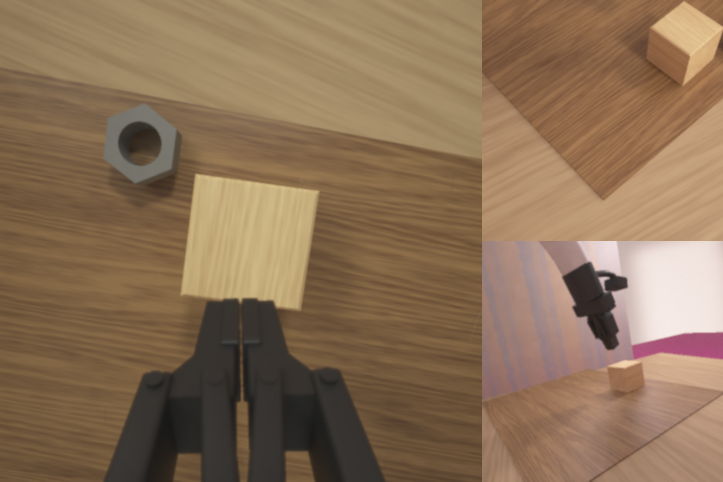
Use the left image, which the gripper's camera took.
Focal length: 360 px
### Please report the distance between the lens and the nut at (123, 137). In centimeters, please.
The nut at (123, 137) sits about 20.7 centimeters away.

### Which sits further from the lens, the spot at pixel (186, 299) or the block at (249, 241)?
I think the spot at pixel (186, 299).

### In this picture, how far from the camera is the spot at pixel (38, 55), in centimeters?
Roughly 21.7 centimeters.

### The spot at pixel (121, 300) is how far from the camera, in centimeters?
Around 23.0 centimeters.

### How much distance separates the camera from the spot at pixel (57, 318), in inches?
The spot at pixel (57, 318) sits about 9.1 inches away.

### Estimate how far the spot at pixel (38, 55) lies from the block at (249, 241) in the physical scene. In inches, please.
6.9 inches

